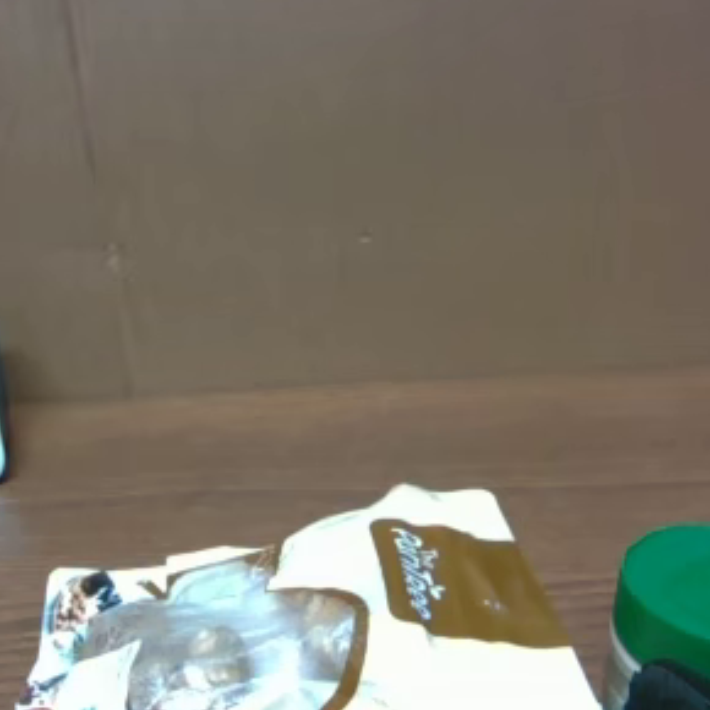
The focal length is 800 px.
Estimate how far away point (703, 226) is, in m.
0.554
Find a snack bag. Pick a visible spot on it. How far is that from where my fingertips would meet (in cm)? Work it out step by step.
Where the fingertips would meet: pixel (246, 697), depth ≈ 9.5 cm
Snack bag: pixel (361, 645), depth ≈ 27.3 cm
Forward = object depth - fingertip depth = 27.3 - 9.5 = 17.8 cm
Right of the fingertips ≈ 3.9 cm
Down from the fingertips ≈ 4.7 cm
Straight-line distance = √(forward² + right² + down²) = √(17.8² + 3.9² + 4.7²) = 18.8 cm
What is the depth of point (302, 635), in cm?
29.7
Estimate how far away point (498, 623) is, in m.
0.286
